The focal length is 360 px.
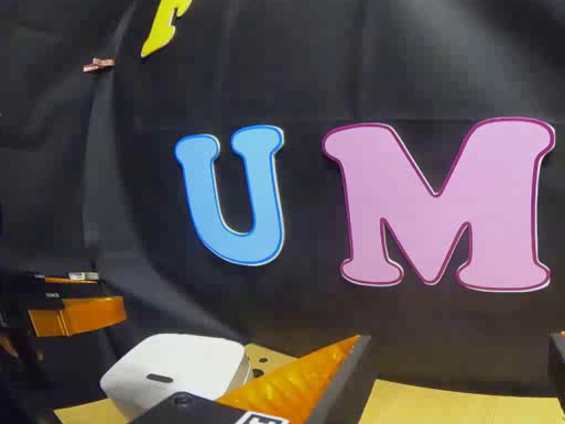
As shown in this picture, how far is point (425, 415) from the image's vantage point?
0.574 meters

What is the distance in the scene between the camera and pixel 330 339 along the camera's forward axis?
74.5 centimetres

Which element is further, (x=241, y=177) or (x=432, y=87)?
(x=241, y=177)

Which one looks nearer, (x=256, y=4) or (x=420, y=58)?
(x=420, y=58)

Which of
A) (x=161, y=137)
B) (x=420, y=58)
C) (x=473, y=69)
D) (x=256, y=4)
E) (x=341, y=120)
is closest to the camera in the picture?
(x=473, y=69)

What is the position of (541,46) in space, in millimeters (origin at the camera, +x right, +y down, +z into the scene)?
(339, -275, 348)

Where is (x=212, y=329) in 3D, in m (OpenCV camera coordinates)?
(-0.239, 0.376, 0.990)

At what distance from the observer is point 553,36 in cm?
33.2

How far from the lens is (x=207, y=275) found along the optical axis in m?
0.873

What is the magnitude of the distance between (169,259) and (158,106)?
17.17 inches

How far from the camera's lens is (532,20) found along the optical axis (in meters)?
0.344

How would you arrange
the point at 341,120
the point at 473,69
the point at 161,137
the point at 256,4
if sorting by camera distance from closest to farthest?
the point at 473,69 < the point at 341,120 < the point at 256,4 < the point at 161,137

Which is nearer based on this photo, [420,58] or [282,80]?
[420,58]

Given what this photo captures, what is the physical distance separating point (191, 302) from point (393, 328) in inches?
23.71

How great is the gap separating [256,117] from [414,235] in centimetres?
37.1

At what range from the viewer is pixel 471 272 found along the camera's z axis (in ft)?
1.618

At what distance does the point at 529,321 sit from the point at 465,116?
412mm

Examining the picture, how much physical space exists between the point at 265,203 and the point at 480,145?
399 mm

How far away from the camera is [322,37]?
1.784 feet

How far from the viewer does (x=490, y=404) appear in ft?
1.789

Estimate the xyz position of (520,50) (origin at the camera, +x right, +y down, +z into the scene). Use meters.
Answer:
(0.314, -0.271, 0.369)

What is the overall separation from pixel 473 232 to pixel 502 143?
0.530 ft

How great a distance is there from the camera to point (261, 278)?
765mm
